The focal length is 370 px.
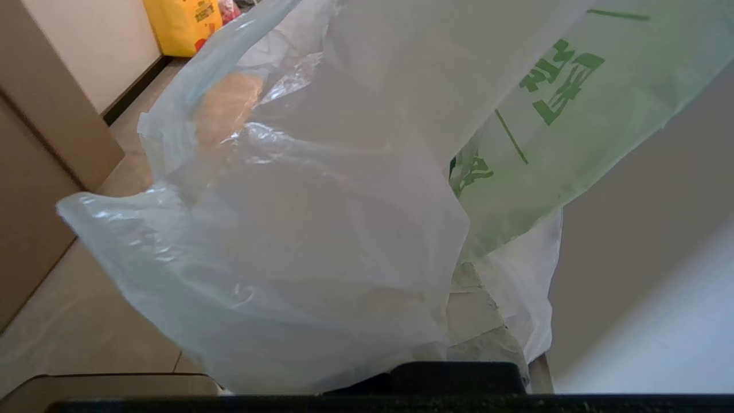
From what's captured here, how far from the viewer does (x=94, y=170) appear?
3.456 feet

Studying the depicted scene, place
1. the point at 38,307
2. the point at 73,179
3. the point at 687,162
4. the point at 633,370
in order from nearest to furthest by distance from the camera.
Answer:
the point at 687,162
the point at 633,370
the point at 38,307
the point at 73,179

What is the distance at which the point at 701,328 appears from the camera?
325 millimetres

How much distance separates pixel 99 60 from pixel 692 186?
1.621 m

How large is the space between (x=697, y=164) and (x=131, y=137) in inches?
57.21

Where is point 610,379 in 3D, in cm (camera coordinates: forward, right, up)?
(46.0, 30.5, -21.7)

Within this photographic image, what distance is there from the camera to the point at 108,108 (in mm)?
1315

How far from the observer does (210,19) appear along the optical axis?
1626mm

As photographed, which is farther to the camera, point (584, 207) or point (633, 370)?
point (584, 207)

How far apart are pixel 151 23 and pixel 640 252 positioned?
71.07 inches

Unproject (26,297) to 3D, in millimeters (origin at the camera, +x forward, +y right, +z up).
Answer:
(830, -770, -206)

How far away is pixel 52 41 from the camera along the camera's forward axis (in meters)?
1.107

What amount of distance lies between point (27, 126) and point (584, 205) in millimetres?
1143

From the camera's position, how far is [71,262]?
90.9 cm

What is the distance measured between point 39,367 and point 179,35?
1295 millimetres

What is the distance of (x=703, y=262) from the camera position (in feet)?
1.067

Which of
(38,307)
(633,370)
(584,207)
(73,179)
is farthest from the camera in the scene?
(73,179)

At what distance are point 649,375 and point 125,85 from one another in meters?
1.699

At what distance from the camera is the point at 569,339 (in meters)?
0.567

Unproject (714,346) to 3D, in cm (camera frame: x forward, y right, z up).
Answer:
(31.3, 29.6, -12.0)

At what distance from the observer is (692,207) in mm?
340

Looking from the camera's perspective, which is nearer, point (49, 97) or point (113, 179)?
point (49, 97)

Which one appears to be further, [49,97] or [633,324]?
[49,97]
